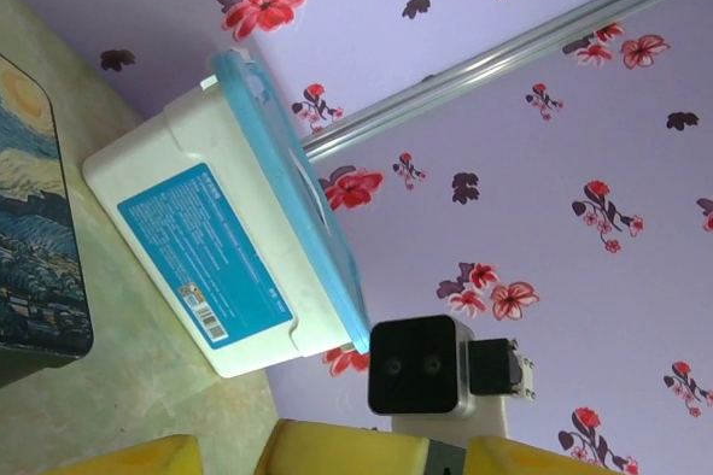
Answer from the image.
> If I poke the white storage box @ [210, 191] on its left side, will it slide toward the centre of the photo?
yes
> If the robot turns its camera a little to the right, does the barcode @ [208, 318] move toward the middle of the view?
no
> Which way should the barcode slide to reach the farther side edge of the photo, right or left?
right
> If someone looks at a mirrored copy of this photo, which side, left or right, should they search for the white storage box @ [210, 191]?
right
